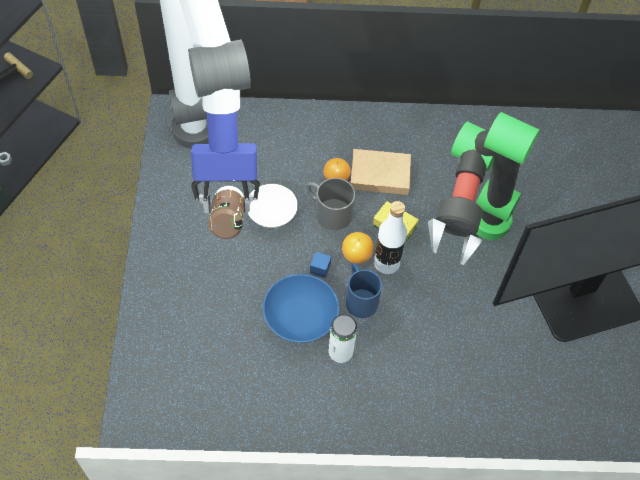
1. Checking: how far is the bottle at (391, 240) from my camera right now? Roughly is fine.
Approx. 1.9 metres
2. Checking: how far is the block at (320, 264) from my camera right now? Roughly is fine.
Approx. 2.0 metres
3. Checking: how far is the can at (342, 338) from my camera right now? Roughly is fine.
Approx. 1.8 metres
